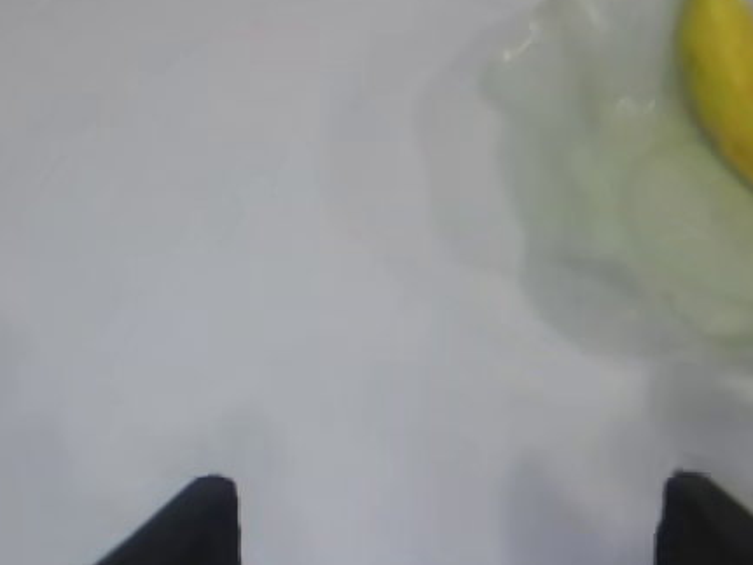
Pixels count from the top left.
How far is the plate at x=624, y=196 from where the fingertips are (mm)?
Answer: 272 millimeters.
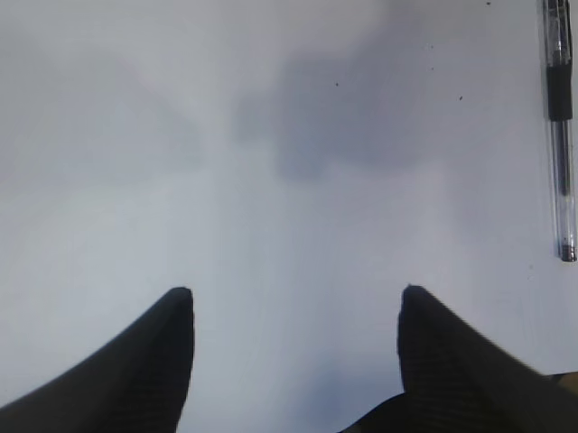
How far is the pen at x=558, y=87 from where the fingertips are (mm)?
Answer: 216 millimeters.
